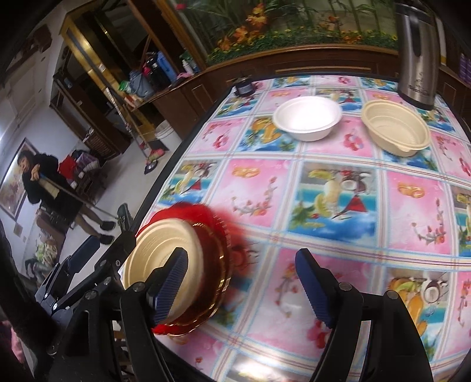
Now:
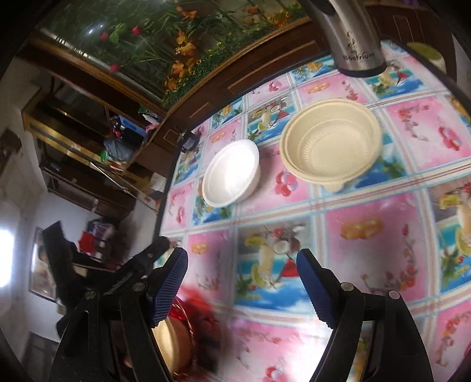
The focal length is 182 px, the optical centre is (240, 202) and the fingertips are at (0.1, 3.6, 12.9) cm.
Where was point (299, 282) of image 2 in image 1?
[365, 217]
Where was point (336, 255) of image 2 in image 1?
[394, 202]
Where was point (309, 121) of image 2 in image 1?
[380, 110]
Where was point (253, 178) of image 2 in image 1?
[331, 126]
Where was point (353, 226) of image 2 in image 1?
[406, 186]
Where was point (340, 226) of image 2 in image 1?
[397, 183]
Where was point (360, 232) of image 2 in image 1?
[410, 192]
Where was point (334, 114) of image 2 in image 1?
[397, 115]
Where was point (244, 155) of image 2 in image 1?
[320, 109]
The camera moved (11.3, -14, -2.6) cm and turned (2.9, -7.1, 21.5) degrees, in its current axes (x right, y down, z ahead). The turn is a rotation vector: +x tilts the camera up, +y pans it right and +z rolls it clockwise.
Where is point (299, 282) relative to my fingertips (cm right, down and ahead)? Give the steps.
Match in image 1: (365, 217)
Lens distortion: too large to triangulate
Depth by eye ~ 20.5 cm
Right of the camera ~ 7.4 cm
Down from the camera ~ 10.2 cm
Offset = (right, down, depth) - fingertips = (7.4, 10.2, 20.5) - (0.1, 3.6, 12.9) = (7.3, 6.6, 7.6) cm
If I closed now, would that point be between the fingertips? no
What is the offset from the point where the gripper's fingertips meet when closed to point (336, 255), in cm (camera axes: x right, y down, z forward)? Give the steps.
Match in image 1: (394, 202)
Lens distortion: too large to triangulate
Depth by eye ~ 18.9 cm
Right of the camera ~ 11.5 cm
Down from the camera ~ 6.3 cm
Offset = (right, down, depth) - fingertips = (11.5, 6.3, 18.9) - (0.1, 3.6, 12.9) = (11.4, 2.7, 6.0) cm
If I closed now, would that point be between the fingertips? no
